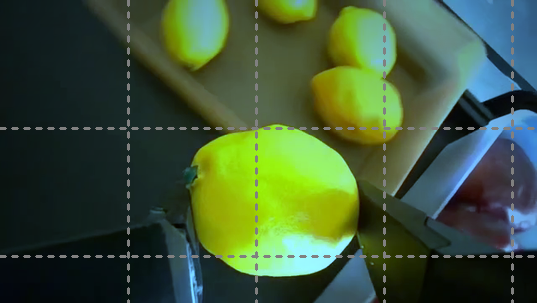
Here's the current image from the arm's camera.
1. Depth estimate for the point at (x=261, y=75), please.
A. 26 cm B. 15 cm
A. 26 cm
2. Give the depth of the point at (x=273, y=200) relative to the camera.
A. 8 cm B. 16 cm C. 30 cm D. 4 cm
A. 8 cm
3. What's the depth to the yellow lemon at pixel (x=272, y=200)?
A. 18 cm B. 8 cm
B. 8 cm
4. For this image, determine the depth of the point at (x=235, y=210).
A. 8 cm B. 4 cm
A. 8 cm
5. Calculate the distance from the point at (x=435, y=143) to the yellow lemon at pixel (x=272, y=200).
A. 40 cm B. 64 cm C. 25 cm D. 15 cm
C. 25 cm
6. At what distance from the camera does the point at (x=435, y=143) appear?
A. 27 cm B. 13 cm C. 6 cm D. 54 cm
A. 27 cm
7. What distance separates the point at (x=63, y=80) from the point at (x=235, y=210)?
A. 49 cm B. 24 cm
B. 24 cm
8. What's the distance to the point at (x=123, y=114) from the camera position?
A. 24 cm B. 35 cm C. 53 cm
A. 24 cm
